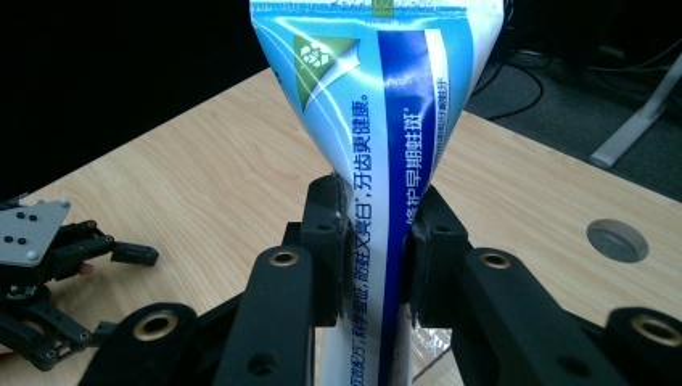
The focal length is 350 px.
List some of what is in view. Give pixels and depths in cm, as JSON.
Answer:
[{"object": "tube", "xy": [378, 151], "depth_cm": 7.8}]

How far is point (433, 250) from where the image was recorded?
0.076 meters

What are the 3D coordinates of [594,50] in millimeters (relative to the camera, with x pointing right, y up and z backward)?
(939, 529, -1275)

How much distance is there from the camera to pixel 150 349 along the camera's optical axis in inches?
2.14

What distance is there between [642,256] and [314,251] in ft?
1.224

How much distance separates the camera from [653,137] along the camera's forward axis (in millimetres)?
1314

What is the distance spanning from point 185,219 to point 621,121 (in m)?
1.665

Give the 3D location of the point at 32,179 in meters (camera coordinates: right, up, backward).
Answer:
(-0.529, 0.026, -0.598)

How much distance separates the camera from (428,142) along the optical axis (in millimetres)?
78

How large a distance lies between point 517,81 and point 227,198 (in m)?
1.639

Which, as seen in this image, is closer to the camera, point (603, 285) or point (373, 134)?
point (373, 134)

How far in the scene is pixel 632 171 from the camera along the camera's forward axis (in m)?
1.217

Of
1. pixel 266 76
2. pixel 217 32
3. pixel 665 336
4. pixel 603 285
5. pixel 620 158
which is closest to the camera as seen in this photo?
pixel 665 336

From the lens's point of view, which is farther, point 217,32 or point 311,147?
point 217,32

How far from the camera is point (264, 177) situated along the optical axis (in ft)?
1.407

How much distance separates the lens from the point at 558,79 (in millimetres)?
1605

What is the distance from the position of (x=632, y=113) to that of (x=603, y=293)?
1.531m

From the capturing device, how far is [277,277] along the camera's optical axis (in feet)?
0.222
